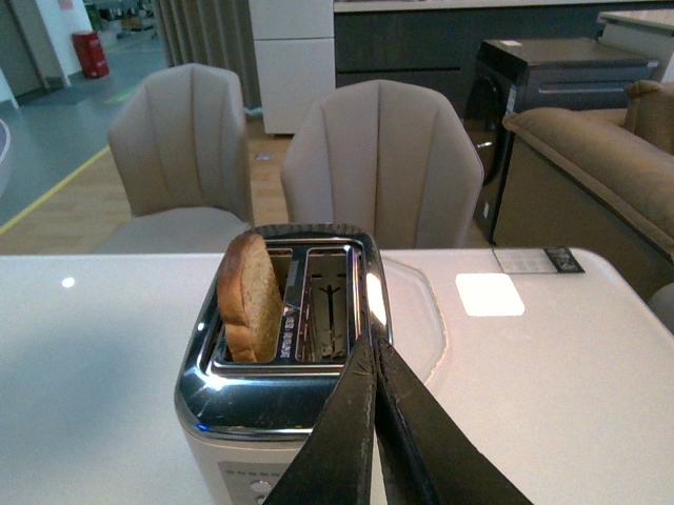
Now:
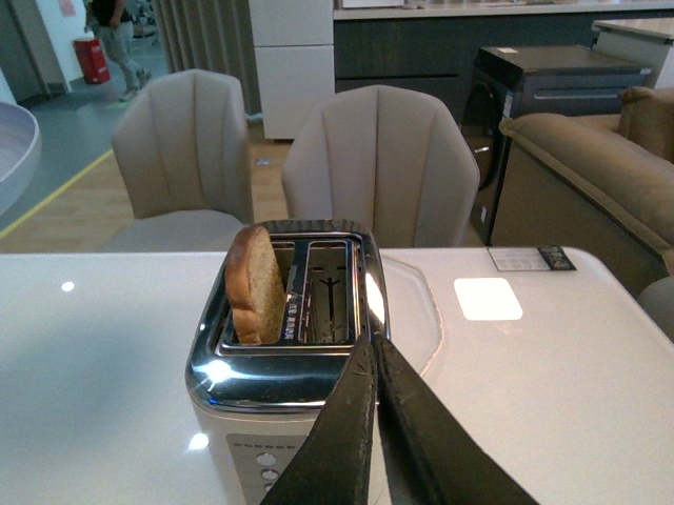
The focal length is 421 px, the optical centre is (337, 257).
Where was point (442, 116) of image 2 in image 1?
[445, 111]
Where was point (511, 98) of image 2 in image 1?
[515, 92]
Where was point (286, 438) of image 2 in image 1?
[282, 465]
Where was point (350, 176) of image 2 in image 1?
[350, 173]
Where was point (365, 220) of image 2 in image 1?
[367, 219]
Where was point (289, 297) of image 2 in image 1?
[286, 309]
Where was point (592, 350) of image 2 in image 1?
[602, 358]
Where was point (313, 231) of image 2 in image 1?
[312, 237]
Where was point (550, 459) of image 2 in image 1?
[559, 474]
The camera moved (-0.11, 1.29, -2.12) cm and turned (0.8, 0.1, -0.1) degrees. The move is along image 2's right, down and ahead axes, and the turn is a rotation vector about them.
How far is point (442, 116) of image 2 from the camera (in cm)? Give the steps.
Same point in image 1: (445, 111)
Lens distortion: small
Corrected for the turn = (445, 111) rotated by (-0.8, -0.1, 0.1) degrees = (444, 118)
Shift in x = 444 - 442 = 2 px, too small to triangulate
Depth by eye ≈ 106.0 cm
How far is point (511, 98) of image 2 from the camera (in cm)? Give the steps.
Same point in image 1: (515, 92)
Lens distortion: small
Corrected for the turn = (515, 92) rotated by (-0.8, -0.1, 0.1) degrees = (513, 99)
Shift in x = 513 - 511 = 2 px, too small to triangulate
Depth by eye ≈ 178.8 cm
